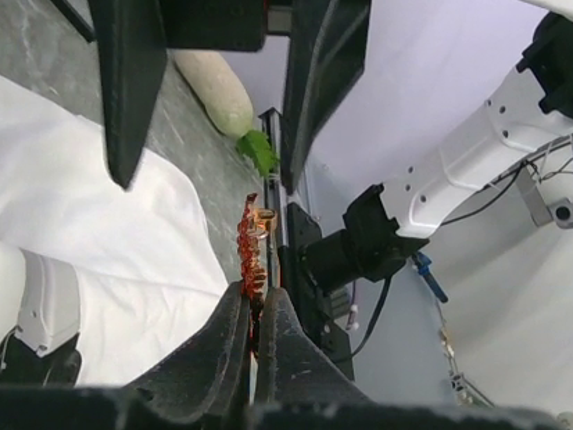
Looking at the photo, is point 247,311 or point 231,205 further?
point 231,205

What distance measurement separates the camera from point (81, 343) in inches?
12.95

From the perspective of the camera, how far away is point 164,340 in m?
0.403

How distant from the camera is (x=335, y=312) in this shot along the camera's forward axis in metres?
0.678

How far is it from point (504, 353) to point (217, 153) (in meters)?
1.306

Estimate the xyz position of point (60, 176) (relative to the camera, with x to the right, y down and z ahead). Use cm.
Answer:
(-16.2, -2.7, 38.7)

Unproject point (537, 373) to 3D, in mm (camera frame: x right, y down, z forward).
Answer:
(792, 501, 1690)

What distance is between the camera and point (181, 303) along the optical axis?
424 mm

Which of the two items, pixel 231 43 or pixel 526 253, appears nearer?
pixel 231 43

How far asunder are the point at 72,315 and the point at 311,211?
48.6 cm

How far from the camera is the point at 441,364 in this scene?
978mm

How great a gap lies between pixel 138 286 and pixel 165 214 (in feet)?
0.321

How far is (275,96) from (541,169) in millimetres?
503

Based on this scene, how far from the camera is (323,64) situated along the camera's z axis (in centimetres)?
18.7

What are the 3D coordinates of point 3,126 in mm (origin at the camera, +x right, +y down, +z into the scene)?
(-189, -59, 362)

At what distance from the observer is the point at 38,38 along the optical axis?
45.5 cm

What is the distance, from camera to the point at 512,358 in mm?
1619

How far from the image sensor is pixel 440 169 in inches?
20.64

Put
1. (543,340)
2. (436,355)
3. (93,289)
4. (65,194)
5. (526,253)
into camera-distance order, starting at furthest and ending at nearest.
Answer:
1. (543,340)
2. (526,253)
3. (436,355)
4. (65,194)
5. (93,289)

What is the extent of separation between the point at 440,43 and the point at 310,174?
26.8cm

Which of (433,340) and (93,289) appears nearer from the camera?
(93,289)

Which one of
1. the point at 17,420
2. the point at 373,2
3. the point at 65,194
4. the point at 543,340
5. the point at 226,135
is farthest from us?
the point at 543,340

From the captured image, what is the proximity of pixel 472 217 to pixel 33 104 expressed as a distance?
101.2 cm
